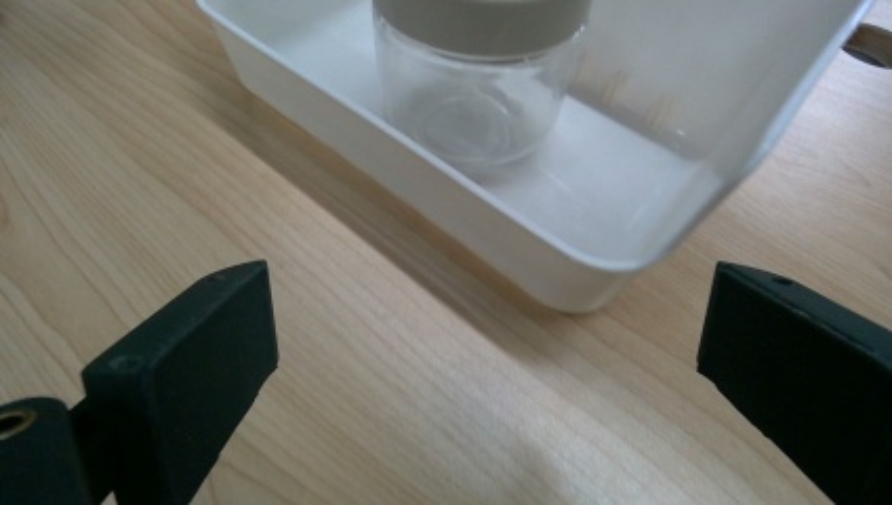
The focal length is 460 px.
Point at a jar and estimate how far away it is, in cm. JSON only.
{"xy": [478, 89], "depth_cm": 16.2}
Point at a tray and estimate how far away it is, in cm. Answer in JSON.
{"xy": [590, 261], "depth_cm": 13.0}
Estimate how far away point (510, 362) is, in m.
0.167
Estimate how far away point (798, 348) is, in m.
0.071
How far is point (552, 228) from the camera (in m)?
0.199
